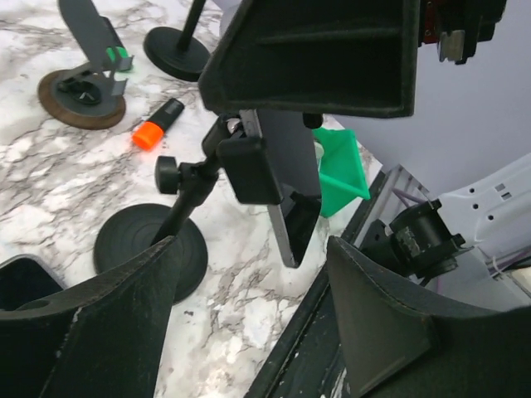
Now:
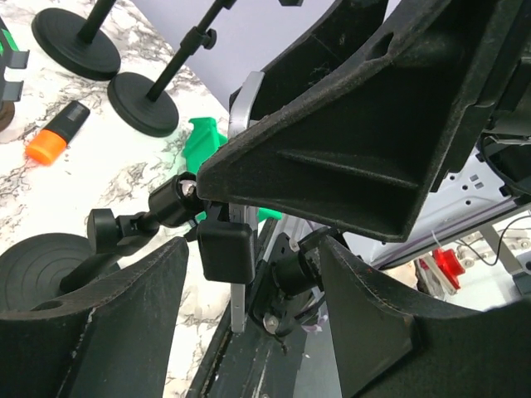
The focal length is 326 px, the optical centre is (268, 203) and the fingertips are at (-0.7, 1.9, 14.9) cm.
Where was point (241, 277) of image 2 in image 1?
[270, 196]
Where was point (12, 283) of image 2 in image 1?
[114, 239]
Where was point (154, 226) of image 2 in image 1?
[212, 172]
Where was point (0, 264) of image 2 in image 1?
[107, 224]
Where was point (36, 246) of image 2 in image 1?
[135, 212]
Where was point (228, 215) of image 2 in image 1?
[245, 131]
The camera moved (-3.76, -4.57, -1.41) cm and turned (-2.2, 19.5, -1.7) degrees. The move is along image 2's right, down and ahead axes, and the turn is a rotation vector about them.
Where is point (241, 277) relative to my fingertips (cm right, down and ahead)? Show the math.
Same point in image 1: (270, 196)
Lens distortion: small
With the camera's turn undone = (270, 196) rotated by (2.2, -19.5, 1.7) degrees = (155, 181)
Parallax in y = 181 − 277 = -96 px
Pixels from centre = 181 − 203 = -22 px
Depth = (focal length × move down − pixels from centre × move ahead) ÷ parallax = (326 × (-4.57) − (-22) × (-1.41)) ÷ (-96) = (-1489.82 − 31.02) ÷ (-96) = -1520.84 ÷ (-96) = 15.8 cm
Right of the camera = (x − centre x) × depth ÷ focal length = (241 − 268) × 15.8 ÷ 326 = -1.3 cm
Down from the camera = (y − centre y) × depth ÷ focal length = (277 − 203) × 15.8 ÷ 326 = 3.6 cm
From the fingertips = (right, down, depth) − fingertips = (-1.3, 3.6, 15.8) − (-0.7, 1.9, 14.9) = (-0.6, 1.7, 0.9) cm
Between the fingers? maybe
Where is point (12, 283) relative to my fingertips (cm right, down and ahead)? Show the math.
Same point in image 1: (114, 239)
Lens distortion: small
With the camera's turn undone = (114, 239) rotated by (2.2, -19.5, 1.7) degrees = (-56, 227)
Parallax in x = -56 − 12 = -68 px
Pixels from centre = -56 − 268 = -324 px
Depth = (focal length × move right − pixels from centre × move ahead) ÷ parallax = (326 × (-3.76) − (-324) × (-1.41)) ÷ (-68) = (-1225.76 − 456.84) ÷ (-68) = -1682.6 ÷ (-68) = 24.7 cm
Right of the camera ≈ -19.7 cm
Down from the camera ≈ 6.2 cm
From the fingertips = (right, down, depth) − fingertips = (-19.7, 6.2, 24.7) − (-0.7, 1.9, 14.9) = (-19.0, 4.3, 9.8) cm
Between the fingers? no
